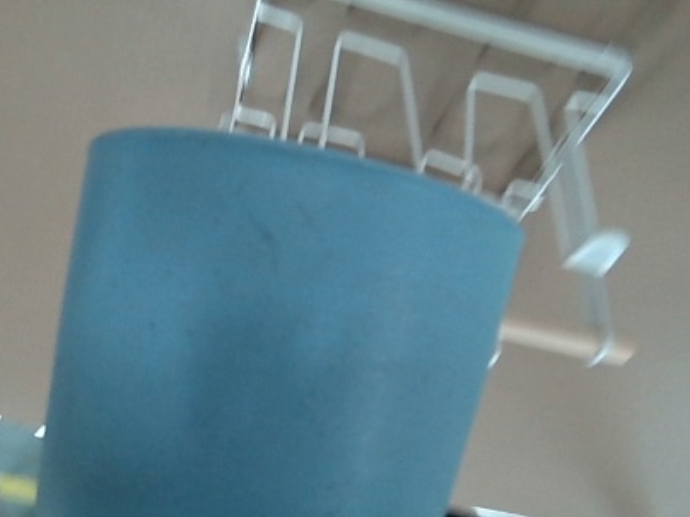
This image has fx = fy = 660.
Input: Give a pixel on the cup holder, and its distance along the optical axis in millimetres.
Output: (441, 58), 436 millimetres
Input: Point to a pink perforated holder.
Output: I can't answer that: there isn't a pink perforated holder in the photo.
